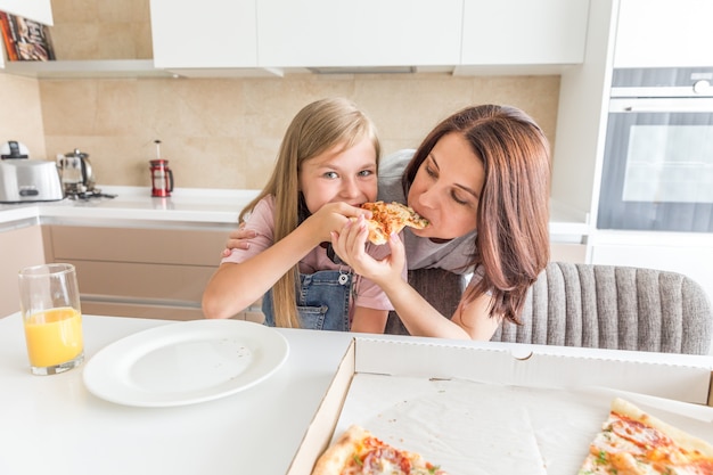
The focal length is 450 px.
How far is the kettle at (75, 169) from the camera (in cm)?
248.2
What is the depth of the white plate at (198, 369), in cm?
67.3
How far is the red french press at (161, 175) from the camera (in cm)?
252.3
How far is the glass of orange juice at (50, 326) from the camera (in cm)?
65.6
